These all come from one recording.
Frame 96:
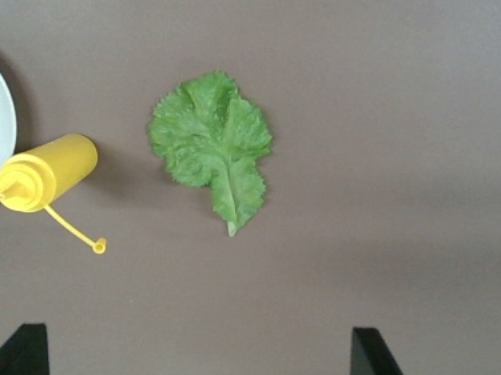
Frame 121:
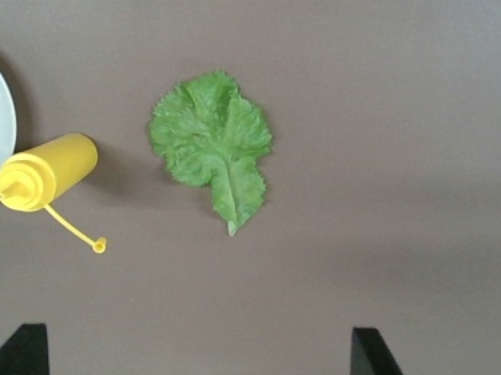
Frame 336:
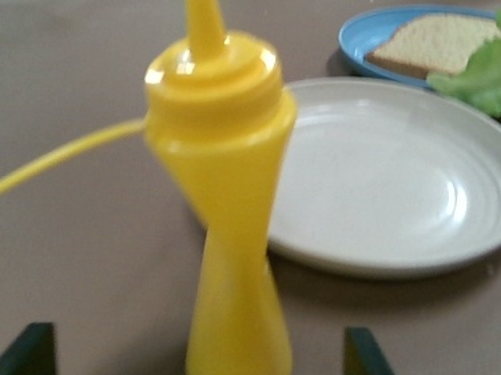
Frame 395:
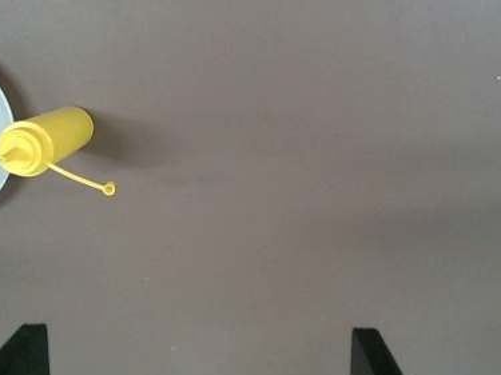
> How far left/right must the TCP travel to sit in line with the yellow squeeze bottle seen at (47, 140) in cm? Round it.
15 cm to the left
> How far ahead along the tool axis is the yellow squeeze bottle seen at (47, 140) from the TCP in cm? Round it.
28 cm
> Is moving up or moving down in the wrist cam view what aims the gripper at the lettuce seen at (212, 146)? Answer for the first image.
up
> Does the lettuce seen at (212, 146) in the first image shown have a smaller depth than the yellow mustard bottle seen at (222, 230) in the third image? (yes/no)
no
